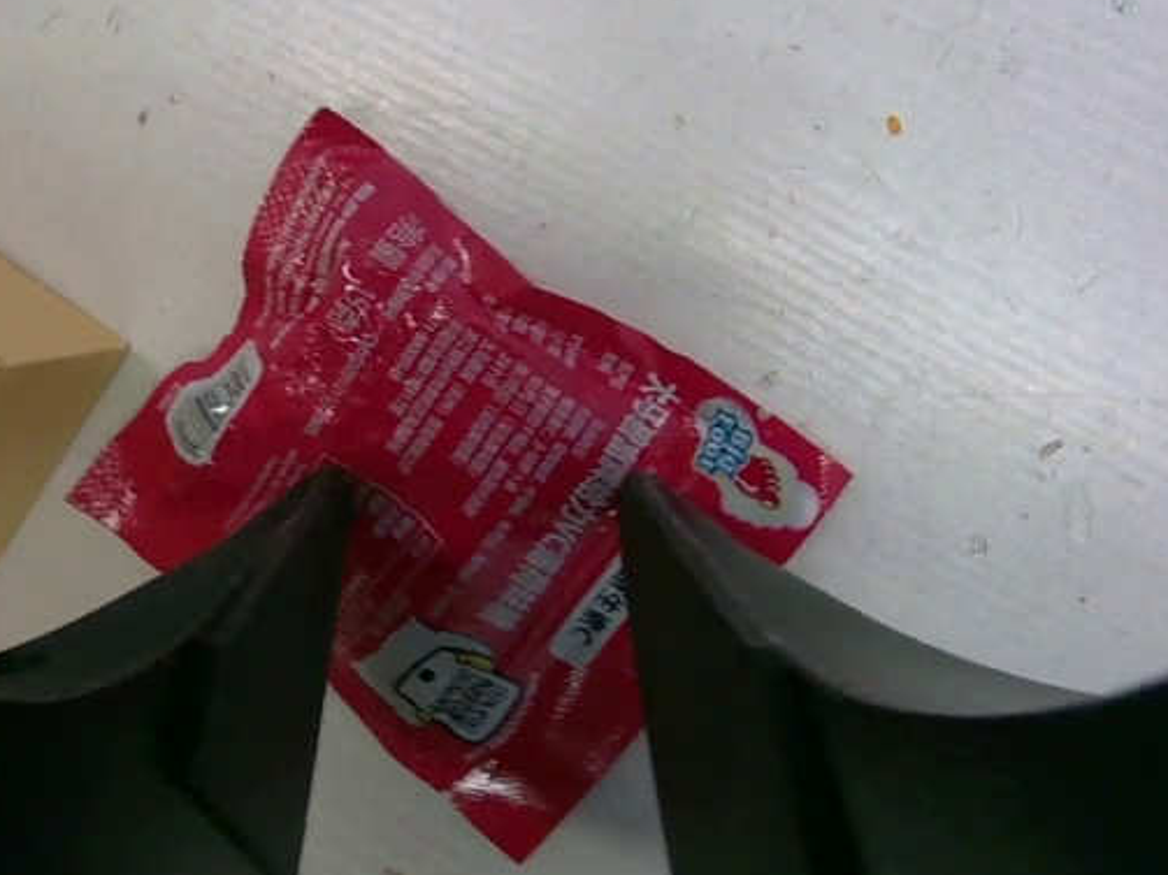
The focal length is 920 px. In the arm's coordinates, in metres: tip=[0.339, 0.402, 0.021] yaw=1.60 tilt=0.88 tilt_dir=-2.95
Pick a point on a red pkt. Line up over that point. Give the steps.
Red pkt: at (449, 395)
Spot straight below the gripper: (481, 495)
Offset right in the picture ≈ -0.004 m
Offset up in the picture ≈ 0.017 m
Picture right, in the arm's axes = (cos(yaw), sin(yaw)) = (cos(1.60), sin(1.60)) = (-0.029, 1.000)
Picture up, in the arm's axes = (-sin(yaw), cos(yaw)) = (-1.000, -0.029)
Move = offset right * picture right + offset up * picture up = -0.004 * (-0.029, 1.000) + 0.017 * (-1.000, -0.029) = (-0.017, -0.004) m
Goal = tip + move = (0.339, 0.402) + (-0.017, -0.004) = (0.322, 0.398) m
Distance to move = sqrt((-0.017)^2 + (-0.004)^2) = 0.017 m
Lined up before the move (within 0.02 m)? 0.017 < 0.02, so yes
